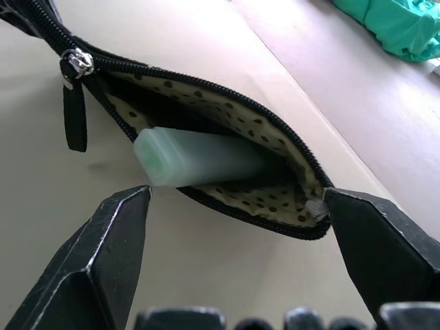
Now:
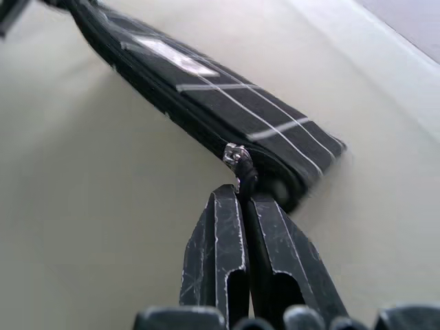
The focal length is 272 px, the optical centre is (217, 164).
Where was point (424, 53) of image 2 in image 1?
[358, 161]
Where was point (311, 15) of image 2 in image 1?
[271, 103]
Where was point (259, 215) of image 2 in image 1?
on the gripper
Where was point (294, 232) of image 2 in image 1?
on the gripper
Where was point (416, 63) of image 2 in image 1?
[352, 168]
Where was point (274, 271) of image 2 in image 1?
on the gripper
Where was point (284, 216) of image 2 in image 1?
on the gripper
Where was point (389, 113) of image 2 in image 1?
hidden
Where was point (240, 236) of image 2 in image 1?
on the gripper
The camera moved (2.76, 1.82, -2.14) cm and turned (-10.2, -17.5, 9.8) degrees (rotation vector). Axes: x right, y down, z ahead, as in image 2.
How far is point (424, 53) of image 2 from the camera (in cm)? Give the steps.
In image 1: (358, 161)
Lens distortion: small
Without the rotation = (358, 161) rotated by (10.2, 17.5, -9.8) degrees = (487, 65)
Parallax in x = 487 - 424 = 63 px
Pixels from centre = 487 - 217 = 270 px
Depth = (focal length * move right - pixels from centre * move ahead) / parallax = (272 * 2.76 - 270 * (-2.14)) / 63 = (750.72 - (-577.8)) / 63 = 1328.52 / 63 = 21.1 cm
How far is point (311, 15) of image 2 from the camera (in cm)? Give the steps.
In image 1: (271, 103)
Lens distortion: small
Without the rotation = (271, 103) rotated by (10.2, 17.5, -9.8) degrees = (354, 21)
Parallax in x = 354 - 311 = 43 px
Pixels from centre = 354 - 217 = 137 px
Depth = (focal length * move right - pixels from centre * move ahead) / parallax = (272 * 2.76 - 137 * (-2.14)) / 43 = (750.72 - (-293.18)) / 43 = 1043.9 / 43 = 24.3 cm
